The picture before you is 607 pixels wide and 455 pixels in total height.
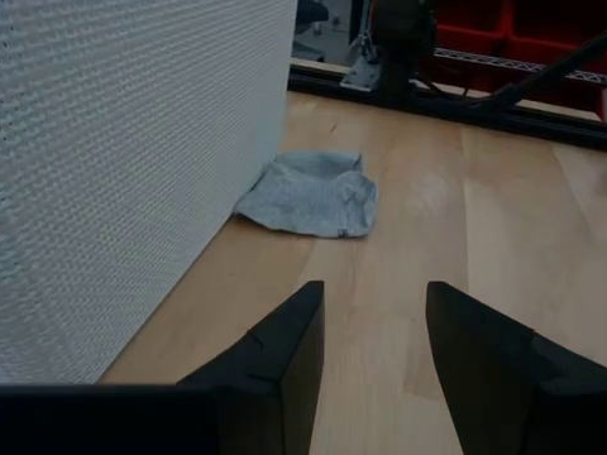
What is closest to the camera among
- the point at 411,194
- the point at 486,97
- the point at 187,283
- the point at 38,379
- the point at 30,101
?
the point at 30,101

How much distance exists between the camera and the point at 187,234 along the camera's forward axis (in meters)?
0.293

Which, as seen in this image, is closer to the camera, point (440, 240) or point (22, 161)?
point (22, 161)

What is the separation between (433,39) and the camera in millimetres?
559

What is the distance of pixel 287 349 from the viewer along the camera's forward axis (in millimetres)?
69

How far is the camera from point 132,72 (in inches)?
7.52

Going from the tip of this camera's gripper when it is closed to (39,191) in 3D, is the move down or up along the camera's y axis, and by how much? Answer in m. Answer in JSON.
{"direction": "up", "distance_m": 0.034}

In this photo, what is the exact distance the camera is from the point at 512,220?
1.301 feet

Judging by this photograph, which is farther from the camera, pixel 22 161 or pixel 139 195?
pixel 139 195

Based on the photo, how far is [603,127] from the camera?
583 mm

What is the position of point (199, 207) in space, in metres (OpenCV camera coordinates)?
(-0.073, -0.014, 0.298)

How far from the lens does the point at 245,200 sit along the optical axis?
0.376 metres

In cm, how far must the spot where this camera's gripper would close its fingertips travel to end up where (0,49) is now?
13.8

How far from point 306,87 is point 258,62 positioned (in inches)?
13.81

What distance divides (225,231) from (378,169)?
0.654 ft

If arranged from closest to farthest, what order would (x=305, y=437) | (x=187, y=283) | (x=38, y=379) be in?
(x=305, y=437), (x=38, y=379), (x=187, y=283)

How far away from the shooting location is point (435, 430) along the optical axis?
22.3cm

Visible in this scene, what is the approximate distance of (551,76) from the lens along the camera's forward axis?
0.545m

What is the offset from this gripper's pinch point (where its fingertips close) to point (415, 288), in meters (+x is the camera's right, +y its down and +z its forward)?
(0.067, 0.028, 0.206)

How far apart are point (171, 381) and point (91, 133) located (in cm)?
14.4

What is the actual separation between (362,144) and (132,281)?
0.351 metres

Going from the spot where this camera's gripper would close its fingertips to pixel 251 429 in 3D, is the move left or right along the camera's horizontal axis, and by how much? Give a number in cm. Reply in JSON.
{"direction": "left", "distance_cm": 2.6}

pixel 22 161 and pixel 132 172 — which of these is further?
pixel 132 172

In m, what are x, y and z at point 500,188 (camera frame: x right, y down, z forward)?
(0.224, -0.044, 0.448)

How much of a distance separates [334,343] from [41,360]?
0.522 feet

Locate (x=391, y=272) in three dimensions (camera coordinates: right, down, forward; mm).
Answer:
(72, 36, 327)

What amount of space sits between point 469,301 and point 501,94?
23.45 inches
